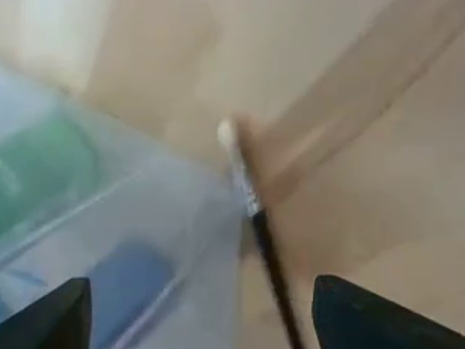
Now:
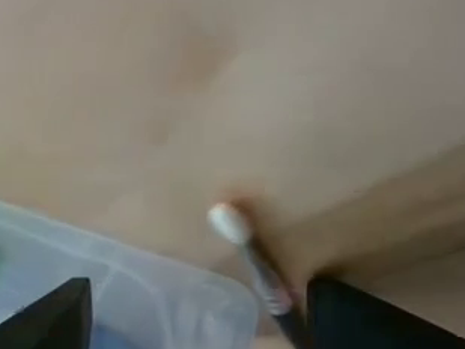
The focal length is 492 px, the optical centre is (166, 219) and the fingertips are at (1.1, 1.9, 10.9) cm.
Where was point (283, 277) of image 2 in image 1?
[258, 178]
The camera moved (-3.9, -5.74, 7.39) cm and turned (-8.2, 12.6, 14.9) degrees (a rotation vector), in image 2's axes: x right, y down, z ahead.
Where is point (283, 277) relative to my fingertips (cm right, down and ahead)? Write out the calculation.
Same point in image 1: (258, 178)
Lens distortion: small
With the camera's turn undone = (258, 178) rotated by (8.2, -12.6, -14.9) degrees = (128, 99)
Parallax in y = 99 − 277 = -178 px
Pixels from centre = 99 − 219 = -120 px
Depth = (focal length × move down − pixels from centre × move ahead) / parallax = (492 × (-5.74) − (-120) × 7.39) / (-178) = (-2824.08 − (-886.8)) / (-178) = -1937.28 / (-178) = 10.9 cm
Right of the camera = (x − centre x) × depth / focal length = (283 − 166) × 10.9 / 492 = 2.6 cm
Down from the camera = (y − centre y) × depth / focal length = (277 − 219) × 10.9 / 492 = 1.3 cm
From the fingertips = (right, down, depth) − fingertips = (2.6, 1.3, 10.9) − (1.1, 1.9, 10.9) = (1.5, -0.6, 0.0) cm
Between the fingers? yes
